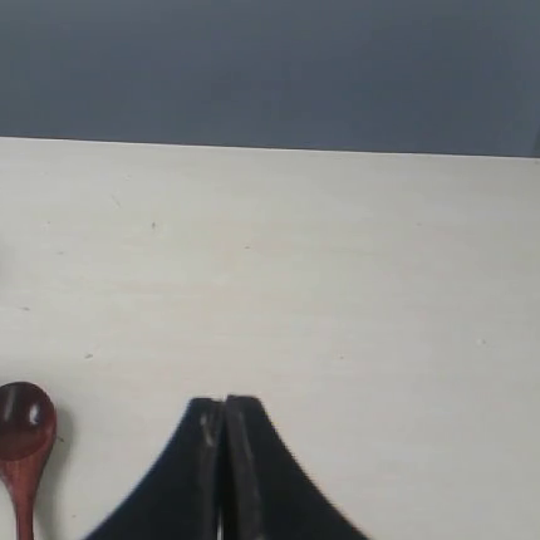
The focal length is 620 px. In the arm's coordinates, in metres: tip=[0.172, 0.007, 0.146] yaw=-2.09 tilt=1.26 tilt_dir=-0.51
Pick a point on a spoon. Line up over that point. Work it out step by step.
Spoon: pixel (19, 456)
Spot straight below the gripper: below the picture
Gap right in the picture ~ -0.104 m
Gap up in the picture ~ 0.118 m
Picture right, in the arm's axes = (cos(yaw), sin(yaw)) = (cos(-2.09), sin(-2.09)) = (-0.496, -0.868)
Picture up, in the arm's axes = (-sin(yaw), cos(yaw)) = (0.868, -0.496)
Move = gap right * picture right + gap up * picture up = -0.104 * (-0.496, -0.868) + 0.118 * (0.868, -0.496) = (0.154, 0.032) m
Goal = tip + move = (0.172, 0.007) + (0.154, 0.032) = (0.326, 0.039) m
Length of the move = sqrt(0.154**2 + 0.032**2) = 0.157 m
Lined up already (within 0.02 m)? 0.157 >= 0.02, so no
